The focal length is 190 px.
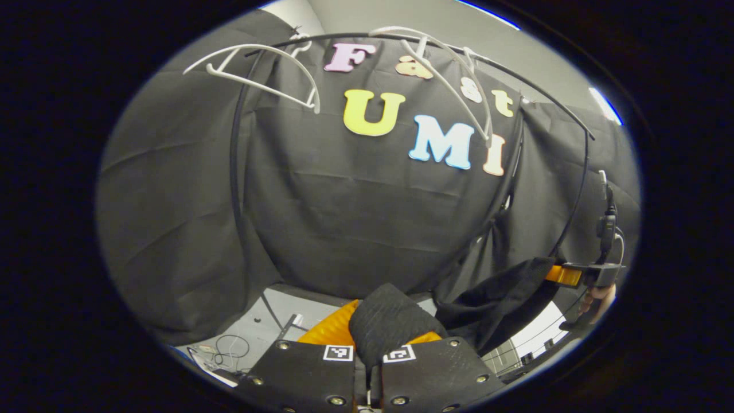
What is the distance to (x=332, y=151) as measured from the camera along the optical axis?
901 mm

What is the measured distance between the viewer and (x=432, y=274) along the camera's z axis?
3.980 ft

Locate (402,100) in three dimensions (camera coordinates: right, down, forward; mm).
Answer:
(190, -630, 784)

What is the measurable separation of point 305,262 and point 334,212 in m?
0.484

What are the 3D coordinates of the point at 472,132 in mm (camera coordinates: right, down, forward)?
(599, -481, 828)

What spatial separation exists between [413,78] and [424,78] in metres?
0.061

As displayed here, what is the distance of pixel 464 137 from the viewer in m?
0.849

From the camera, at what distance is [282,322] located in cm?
90.3

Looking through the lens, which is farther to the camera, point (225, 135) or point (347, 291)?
point (347, 291)

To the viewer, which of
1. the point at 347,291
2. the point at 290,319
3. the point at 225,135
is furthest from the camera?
the point at 347,291

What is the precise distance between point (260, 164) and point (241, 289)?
88.6 cm

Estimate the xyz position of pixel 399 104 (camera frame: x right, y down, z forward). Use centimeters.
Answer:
(17.2, -60.6, 79.9)

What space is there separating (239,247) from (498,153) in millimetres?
1686

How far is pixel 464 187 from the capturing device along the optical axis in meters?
0.955

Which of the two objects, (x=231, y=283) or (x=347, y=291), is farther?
(x=347, y=291)

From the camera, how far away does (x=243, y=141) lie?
2.703 feet

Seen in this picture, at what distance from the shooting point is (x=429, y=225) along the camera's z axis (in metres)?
1.037

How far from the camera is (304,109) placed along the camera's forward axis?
82.0cm

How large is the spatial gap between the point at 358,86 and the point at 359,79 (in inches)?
2.28

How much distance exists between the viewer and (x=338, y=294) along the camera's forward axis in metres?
1.272

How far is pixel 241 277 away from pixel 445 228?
132.0 centimetres

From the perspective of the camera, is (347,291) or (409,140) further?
(347,291)

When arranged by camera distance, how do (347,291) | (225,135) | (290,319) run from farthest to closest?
(347,291) > (290,319) > (225,135)
